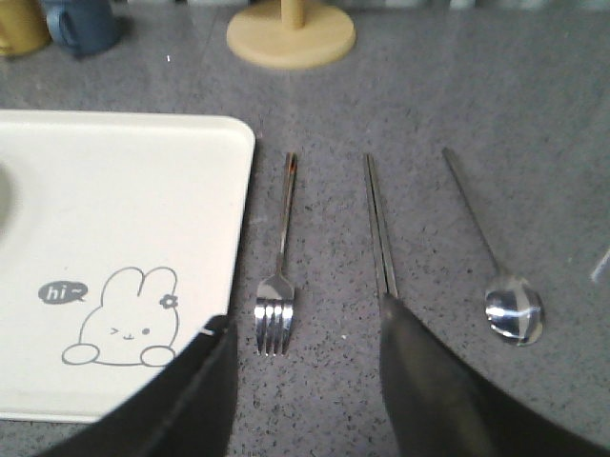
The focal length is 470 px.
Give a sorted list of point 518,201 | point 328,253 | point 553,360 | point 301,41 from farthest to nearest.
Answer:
point 301,41, point 518,201, point 328,253, point 553,360

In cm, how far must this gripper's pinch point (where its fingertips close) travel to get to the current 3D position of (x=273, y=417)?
16.8

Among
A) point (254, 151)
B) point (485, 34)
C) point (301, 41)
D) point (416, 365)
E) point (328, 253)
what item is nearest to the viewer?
point (416, 365)

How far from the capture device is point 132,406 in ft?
0.248

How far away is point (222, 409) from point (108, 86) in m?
0.444

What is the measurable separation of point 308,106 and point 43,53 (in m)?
0.298

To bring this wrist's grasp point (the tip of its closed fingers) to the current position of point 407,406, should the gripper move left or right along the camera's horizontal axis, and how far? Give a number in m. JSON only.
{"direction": "right", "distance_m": 0.018}

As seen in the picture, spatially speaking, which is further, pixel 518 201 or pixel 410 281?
pixel 518 201

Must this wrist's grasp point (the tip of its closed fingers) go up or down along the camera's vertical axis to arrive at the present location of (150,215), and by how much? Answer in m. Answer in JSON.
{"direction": "up", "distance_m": 0.033}

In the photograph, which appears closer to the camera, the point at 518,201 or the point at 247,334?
the point at 247,334

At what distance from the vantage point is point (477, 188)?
379 millimetres

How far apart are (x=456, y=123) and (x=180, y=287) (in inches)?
11.25

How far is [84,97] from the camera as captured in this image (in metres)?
0.455

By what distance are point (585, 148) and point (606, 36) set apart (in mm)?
221

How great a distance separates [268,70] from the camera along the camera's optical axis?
49.0cm

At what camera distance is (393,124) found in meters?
0.432

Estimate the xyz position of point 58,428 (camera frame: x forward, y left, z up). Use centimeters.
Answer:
(25.8, 13.3, -11.5)

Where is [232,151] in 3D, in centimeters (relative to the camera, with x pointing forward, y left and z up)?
(40.3, 6.0, 5.6)

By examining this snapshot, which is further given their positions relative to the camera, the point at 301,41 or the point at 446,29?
the point at 446,29

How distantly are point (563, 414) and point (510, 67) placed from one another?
362 millimetres

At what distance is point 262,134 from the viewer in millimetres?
422

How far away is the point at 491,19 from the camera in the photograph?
0.567 m

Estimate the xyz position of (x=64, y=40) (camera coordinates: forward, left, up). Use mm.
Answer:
(488, 245, 182)

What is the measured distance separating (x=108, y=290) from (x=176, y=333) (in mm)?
59

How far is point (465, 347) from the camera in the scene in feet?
0.951

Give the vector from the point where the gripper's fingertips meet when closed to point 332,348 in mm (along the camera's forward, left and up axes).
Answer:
(173, -16, -49)

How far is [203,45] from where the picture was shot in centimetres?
52.3
